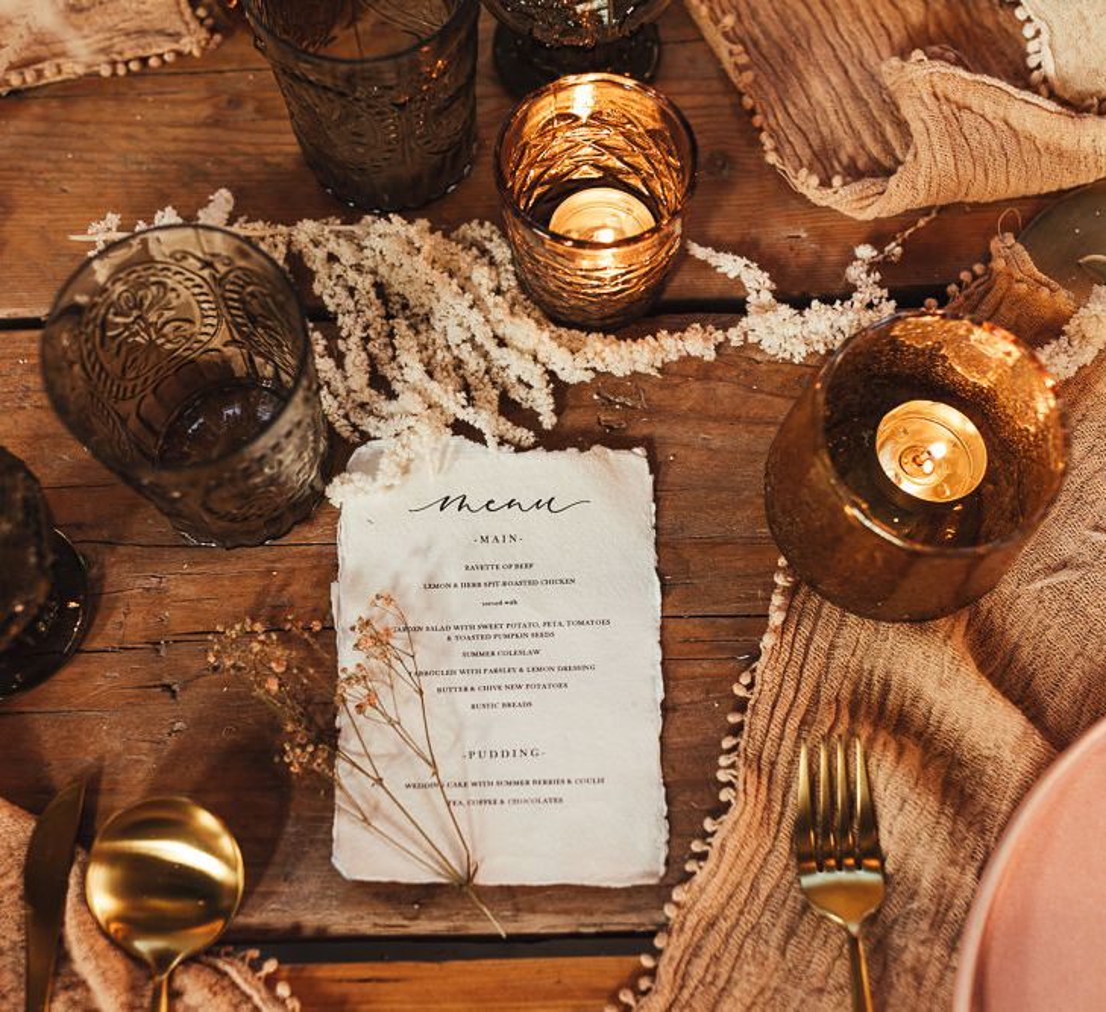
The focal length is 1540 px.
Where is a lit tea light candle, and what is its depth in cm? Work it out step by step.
Pixel: (930, 451)
Opposite edges: (880, 422), (982, 480)
Apparent size = sqrt((982 - 880)^2 + (480 - 422)^2) = 117 px
True size ≈ 3.8 cm
Distance = focal length * true size / apparent size = 1540 * 3.8 / 117 = 50.0 cm
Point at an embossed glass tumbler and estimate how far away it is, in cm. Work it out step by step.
Pixel: (191, 380)
Opposite edges: (109, 246), (282, 531)
Apparent size = sqrt((282 - 109)^2 + (531 - 246)^2) = 333 px
True size ≈ 10.4 cm
Distance = focal length * true size / apparent size = 1540 * 10.4 / 333 = 48.1 cm
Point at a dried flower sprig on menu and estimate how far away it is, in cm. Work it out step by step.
Pixel: (364, 709)
Opposite edges: (252, 621), (504, 933)
Apparent size = sqrt((504 - 252)^2 + (933 - 621)^2) = 401 px
True size ≈ 13.0 cm
Distance = focal length * true size / apparent size = 1540 * 13.0 / 401 = 49.9 cm
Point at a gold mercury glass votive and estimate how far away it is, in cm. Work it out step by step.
Pixel: (915, 468)
Opposite edges: (818, 589), (1015, 337)
Apparent size = sqrt((1015 - 818)^2 + (589 - 337)^2) = 320 px
True size ≈ 10.0 cm
Distance = focal length * true size / apparent size = 1540 * 10.0 / 320 = 48.1 cm
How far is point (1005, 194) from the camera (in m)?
0.540
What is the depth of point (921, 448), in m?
0.499
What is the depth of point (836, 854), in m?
0.476
